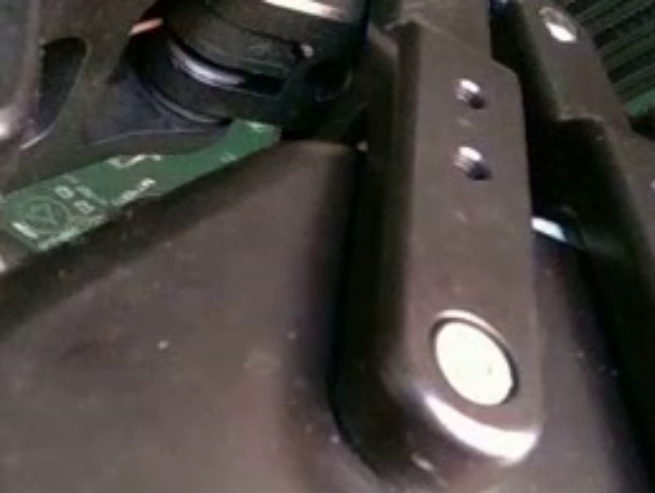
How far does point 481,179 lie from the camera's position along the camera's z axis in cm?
7.9

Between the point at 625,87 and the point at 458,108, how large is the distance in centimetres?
14.3

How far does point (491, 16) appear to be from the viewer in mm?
114

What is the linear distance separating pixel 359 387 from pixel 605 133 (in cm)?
4.4

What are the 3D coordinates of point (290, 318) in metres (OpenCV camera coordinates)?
(-0.002, 0.005, 0.067)

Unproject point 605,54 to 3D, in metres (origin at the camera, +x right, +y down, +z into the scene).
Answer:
(0.058, -0.040, 0.209)

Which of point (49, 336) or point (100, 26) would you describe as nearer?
point (49, 336)

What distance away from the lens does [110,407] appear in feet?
0.185

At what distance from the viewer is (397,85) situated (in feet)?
0.280

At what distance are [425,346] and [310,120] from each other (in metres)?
0.051

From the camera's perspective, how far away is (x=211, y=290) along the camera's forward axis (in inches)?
2.59

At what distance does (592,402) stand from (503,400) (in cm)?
1.5

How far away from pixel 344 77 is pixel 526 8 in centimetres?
2.4

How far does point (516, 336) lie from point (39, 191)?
0.605ft

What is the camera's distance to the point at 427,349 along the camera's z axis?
0.061m

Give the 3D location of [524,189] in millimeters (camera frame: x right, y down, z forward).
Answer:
(16, -5, 80)

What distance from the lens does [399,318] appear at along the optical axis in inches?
2.46

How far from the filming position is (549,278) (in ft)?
0.273

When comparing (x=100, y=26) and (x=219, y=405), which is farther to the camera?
(x=100, y=26)

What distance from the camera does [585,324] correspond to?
81 mm

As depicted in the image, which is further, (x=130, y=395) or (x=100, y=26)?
(x=100, y=26)
